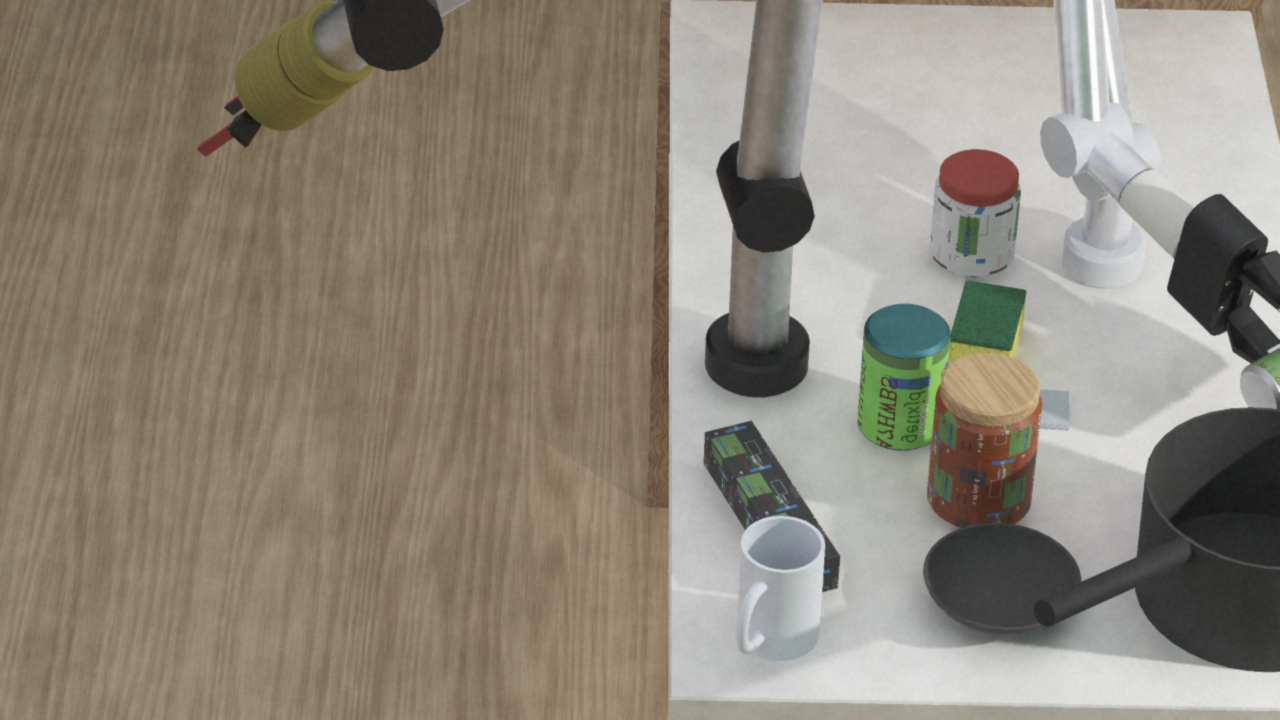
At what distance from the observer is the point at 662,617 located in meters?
4.01

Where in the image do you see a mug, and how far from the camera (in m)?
(780, 588), 2.926 m

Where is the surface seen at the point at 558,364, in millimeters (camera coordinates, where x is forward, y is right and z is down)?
(4345, -96, 5)

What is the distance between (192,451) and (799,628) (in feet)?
4.63

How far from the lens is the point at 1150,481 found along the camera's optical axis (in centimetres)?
302.0

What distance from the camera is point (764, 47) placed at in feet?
9.93

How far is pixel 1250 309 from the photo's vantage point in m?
3.19

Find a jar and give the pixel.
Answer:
(984, 440)

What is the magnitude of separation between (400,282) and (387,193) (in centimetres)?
18.2

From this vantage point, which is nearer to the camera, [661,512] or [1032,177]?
[1032,177]

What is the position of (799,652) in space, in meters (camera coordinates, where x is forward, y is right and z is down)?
(2.976, 0.129, 0.236)

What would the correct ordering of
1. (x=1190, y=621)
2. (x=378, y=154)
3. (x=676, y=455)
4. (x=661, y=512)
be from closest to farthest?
(x=1190, y=621)
(x=676, y=455)
(x=661, y=512)
(x=378, y=154)

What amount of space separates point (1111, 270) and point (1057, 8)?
0.838ft

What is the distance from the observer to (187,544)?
4.09 metres

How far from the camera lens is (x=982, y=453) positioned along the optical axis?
9.974 feet

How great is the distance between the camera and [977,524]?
3.06 metres

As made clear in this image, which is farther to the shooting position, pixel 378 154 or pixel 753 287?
pixel 378 154

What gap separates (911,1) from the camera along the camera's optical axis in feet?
12.20

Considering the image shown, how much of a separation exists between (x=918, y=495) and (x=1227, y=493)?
0.854 feet
